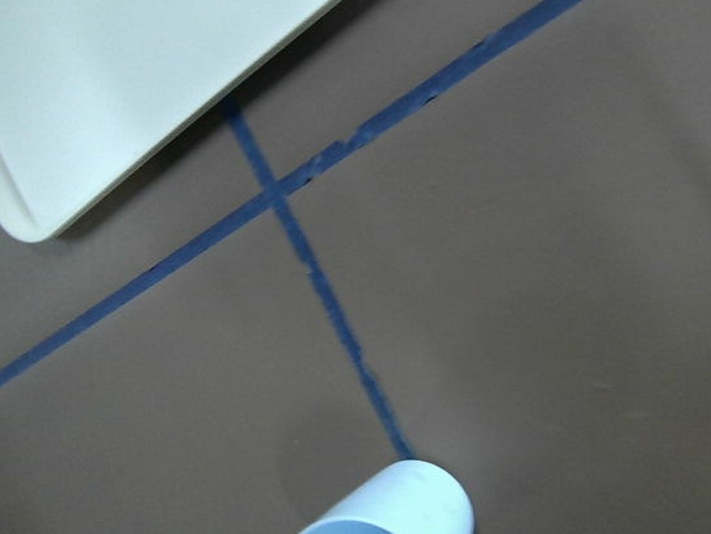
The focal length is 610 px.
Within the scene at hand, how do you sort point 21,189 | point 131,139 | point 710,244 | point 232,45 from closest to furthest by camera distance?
point 710,244, point 232,45, point 131,139, point 21,189

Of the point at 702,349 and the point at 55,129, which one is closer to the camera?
the point at 702,349

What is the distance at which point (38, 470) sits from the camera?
0.430 meters

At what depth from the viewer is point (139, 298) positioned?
0.380 m

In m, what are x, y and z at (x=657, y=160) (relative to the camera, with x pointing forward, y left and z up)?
(0.263, -0.133, 0.047)

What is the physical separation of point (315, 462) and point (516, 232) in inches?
6.75

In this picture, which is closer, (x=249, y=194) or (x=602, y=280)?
(x=602, y=280)

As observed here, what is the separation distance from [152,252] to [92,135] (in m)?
0.081

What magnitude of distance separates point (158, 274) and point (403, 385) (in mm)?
164

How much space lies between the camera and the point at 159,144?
348 mm

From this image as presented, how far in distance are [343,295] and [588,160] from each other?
14.0 cm

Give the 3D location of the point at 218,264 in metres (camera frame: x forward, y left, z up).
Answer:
(0.355, 0.079, 0.001)

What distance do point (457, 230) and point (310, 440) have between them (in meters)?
0.146

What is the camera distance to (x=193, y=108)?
1.110 ft

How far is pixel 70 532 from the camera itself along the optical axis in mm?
426

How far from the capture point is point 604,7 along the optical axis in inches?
10.40

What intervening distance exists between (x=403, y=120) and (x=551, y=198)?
8.3 cm

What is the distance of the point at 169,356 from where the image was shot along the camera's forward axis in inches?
14.80

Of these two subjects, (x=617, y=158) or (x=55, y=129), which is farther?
(x=55, y=129)

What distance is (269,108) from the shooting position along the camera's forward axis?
1.087 feet

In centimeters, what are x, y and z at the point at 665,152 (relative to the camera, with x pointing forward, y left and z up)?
(26.1, -13.6, 5.0)

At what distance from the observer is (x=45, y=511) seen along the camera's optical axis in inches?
17.04

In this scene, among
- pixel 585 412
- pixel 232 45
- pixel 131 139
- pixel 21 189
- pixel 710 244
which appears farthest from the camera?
pixel 21 189
